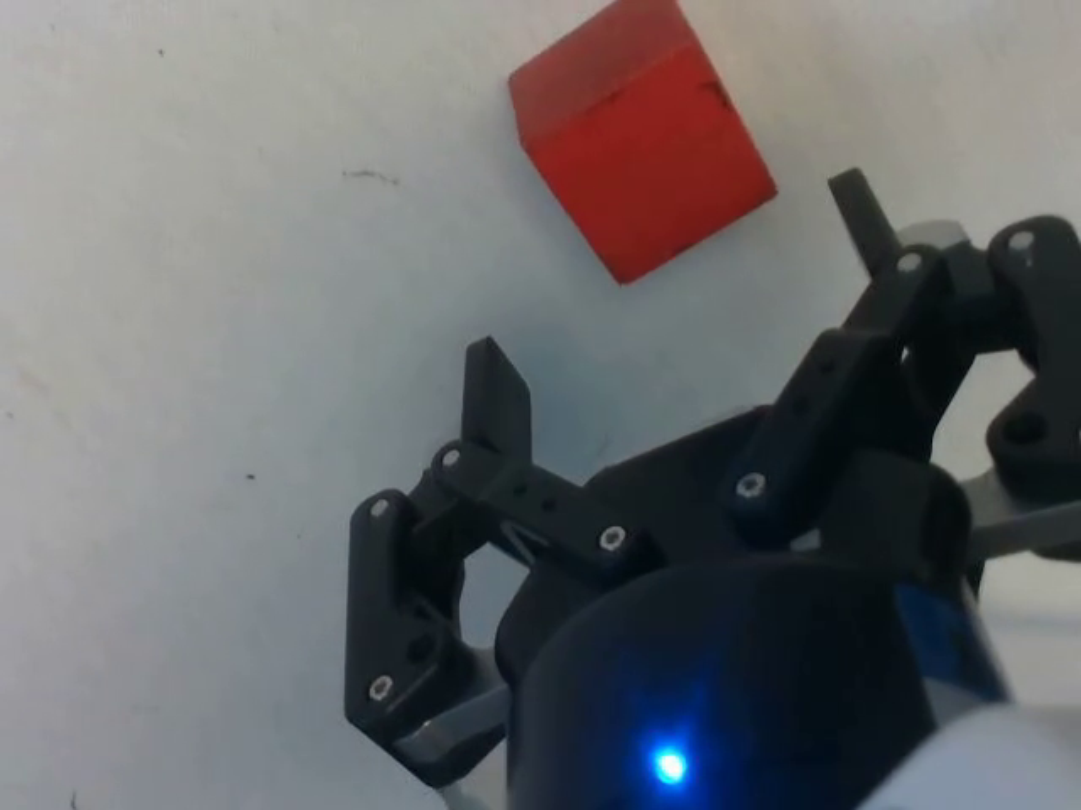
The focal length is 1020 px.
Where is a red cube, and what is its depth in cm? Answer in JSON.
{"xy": [632, 130], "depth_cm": 24.9}
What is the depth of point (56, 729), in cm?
43.8
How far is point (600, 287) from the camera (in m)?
0.334
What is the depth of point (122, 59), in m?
0.275
